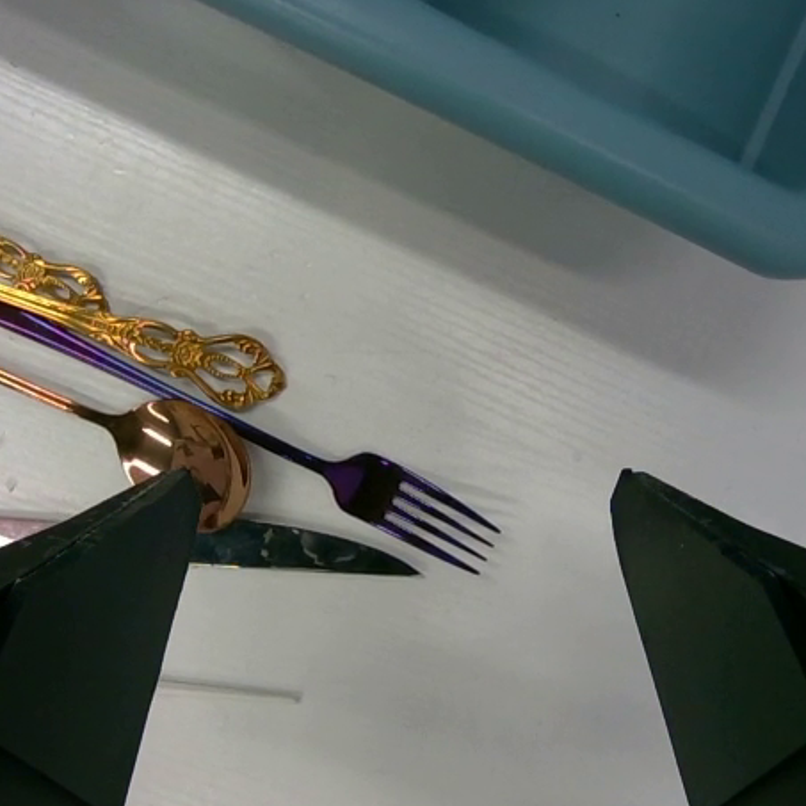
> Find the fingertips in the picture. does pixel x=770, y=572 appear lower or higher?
Lower.
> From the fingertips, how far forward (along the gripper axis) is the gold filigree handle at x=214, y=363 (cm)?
8.2 centimetres.
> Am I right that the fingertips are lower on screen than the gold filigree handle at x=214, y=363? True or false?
True.
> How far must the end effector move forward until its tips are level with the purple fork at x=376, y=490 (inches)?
2.1 inches.
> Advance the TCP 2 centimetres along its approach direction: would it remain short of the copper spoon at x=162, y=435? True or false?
True.
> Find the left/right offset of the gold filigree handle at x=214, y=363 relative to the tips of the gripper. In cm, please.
6.4 centimetres left.
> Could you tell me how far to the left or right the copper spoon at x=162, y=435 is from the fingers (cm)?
7.7 centimetres left.
